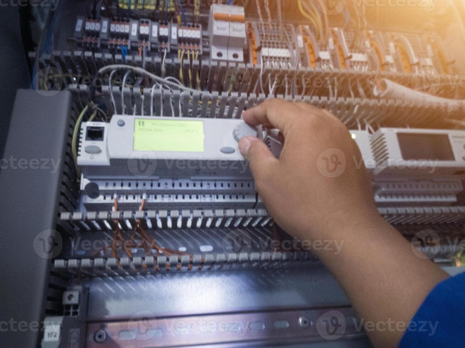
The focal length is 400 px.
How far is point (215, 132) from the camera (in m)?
0.451
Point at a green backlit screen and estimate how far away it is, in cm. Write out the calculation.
Location: (168, 135)
Edge pixels: (134, 133), (203, 137)
Apparent size = √((203 - 134)² + (137 - 133)²) = 69 px
Real size ≈ 7.5 cm
Distance = focal length · real size / apparent size = 400 · 7.5 / 69 = 43.5 cm
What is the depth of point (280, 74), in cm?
51.8
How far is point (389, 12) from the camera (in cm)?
65.0
